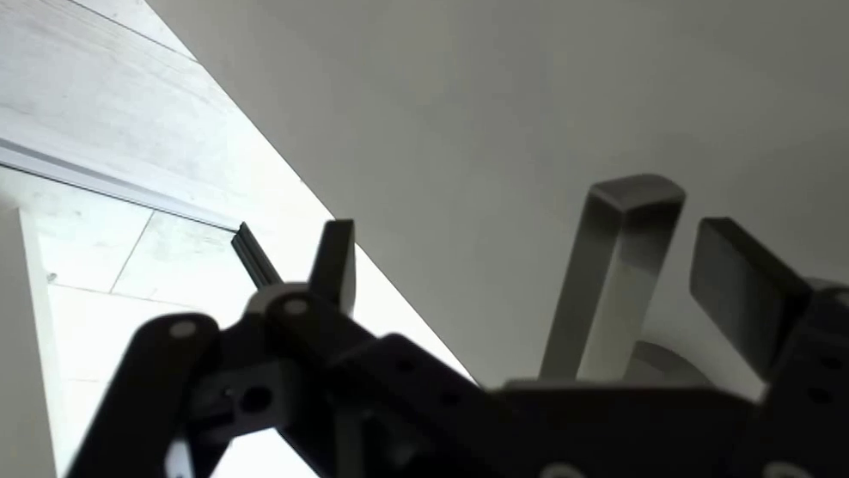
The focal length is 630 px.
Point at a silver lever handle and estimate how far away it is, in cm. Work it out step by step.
Location: (617, 272)
Endpoints: (567, 266), (652, 295)
Apparent size = √((652 − 567)² + (295 − 266)²) = 90 px
Actual size ≈ 2.2 cm
Distance from the camera = focal length × actual size / apparent size = 630 × 2.2 / 90 = 15.4 cm
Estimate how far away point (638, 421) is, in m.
0.088
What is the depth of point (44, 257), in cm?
112.2
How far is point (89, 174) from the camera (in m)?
1.090
